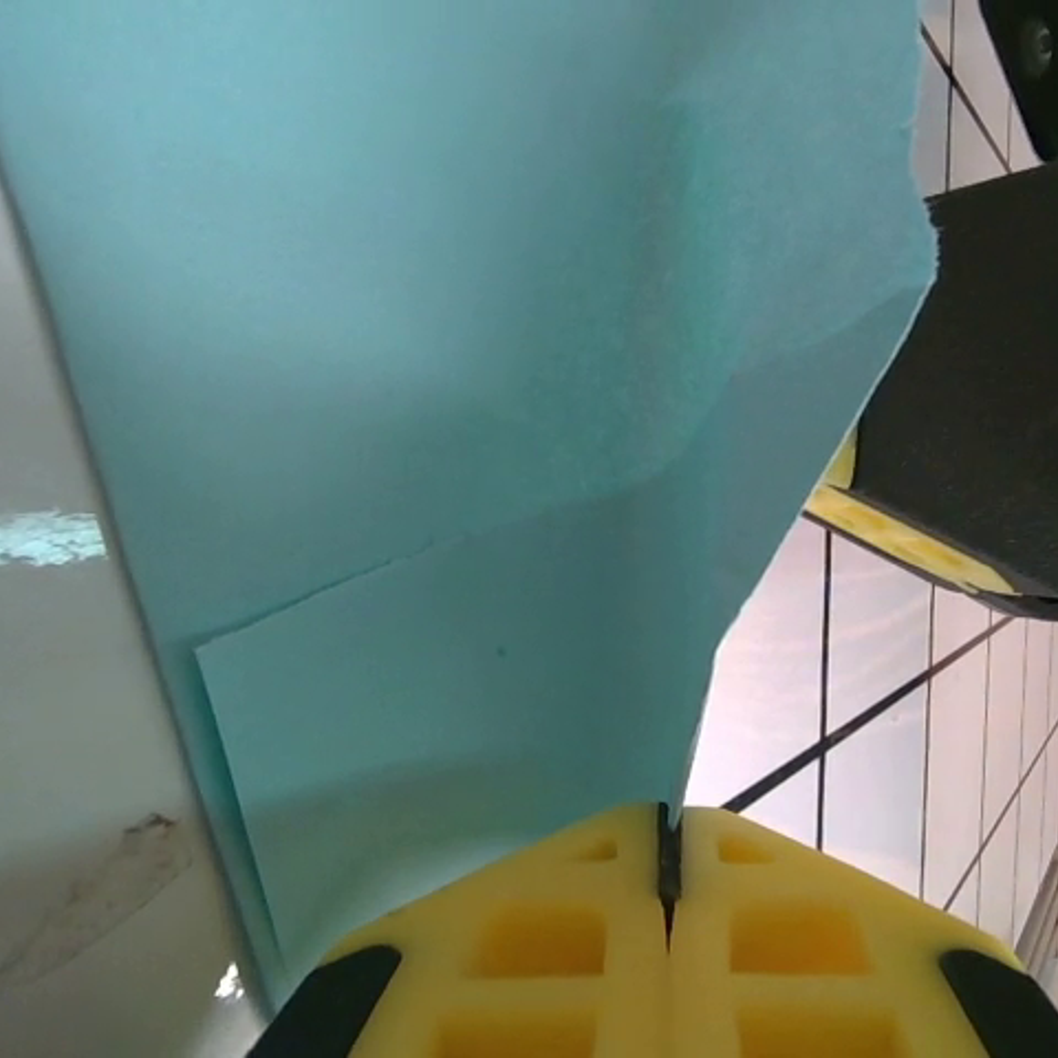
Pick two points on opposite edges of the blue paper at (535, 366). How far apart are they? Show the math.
True size ≈ 9.3 cm
Edge pixels: (110, 500), (931, 243)
Apparent size = √((931 − 110)² + (500 − 243)²) = 860 px
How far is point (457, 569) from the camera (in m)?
0.107
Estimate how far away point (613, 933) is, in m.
0.067
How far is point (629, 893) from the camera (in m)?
0.072
